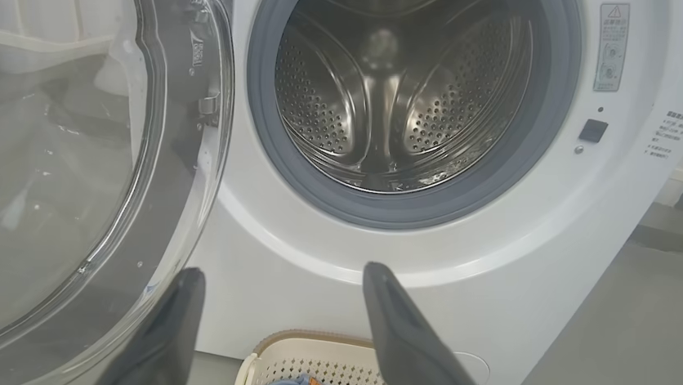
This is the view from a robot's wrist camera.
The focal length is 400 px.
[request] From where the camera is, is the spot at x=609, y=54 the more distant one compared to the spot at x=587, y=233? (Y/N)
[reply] N.
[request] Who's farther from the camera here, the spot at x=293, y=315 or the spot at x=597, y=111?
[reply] The spot at x=293, y=315.
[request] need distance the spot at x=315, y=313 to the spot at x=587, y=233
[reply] 13.0 inches.
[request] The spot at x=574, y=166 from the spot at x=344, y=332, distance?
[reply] 13.2 inches.
